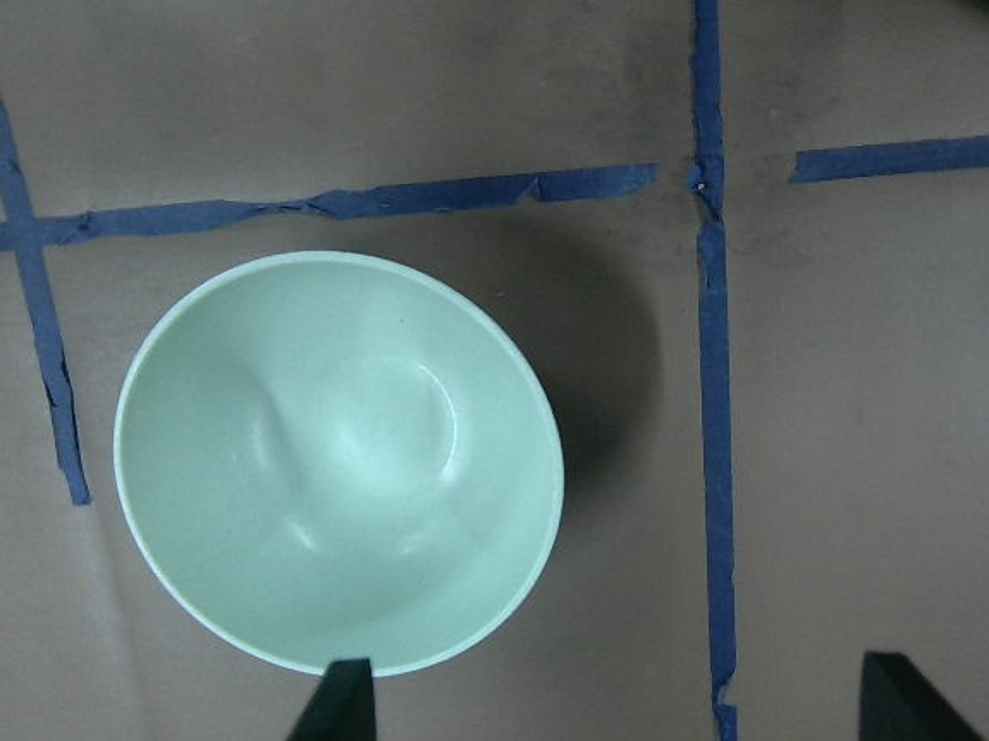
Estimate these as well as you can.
1. How far is it from the fingertips to the bowl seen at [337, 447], in cm? Round it. Digits only.
16
